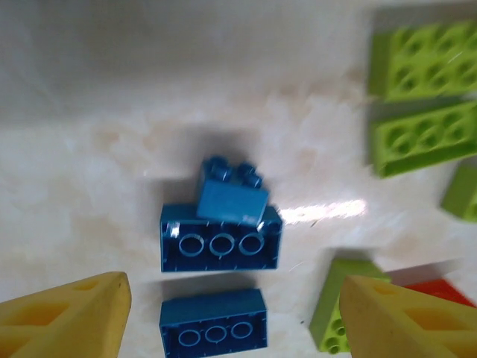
Tap the lime brick at pixel (x=426, y=61) on its left side, camera view. Does the lime brick at pixel (x=426, y=61) end up farther or closer, relative to the blue brick at pixel (x=196, y=244)? -> farther
Suppose a light puff of air blows the blue lego at pixel (x=219, y=324) slightly toward the camera's left. Do the blue lego at pixel (x=219, y=324) and the lime brick at pixel (x=426, y=61) end up further apart or closer together? -> further apart
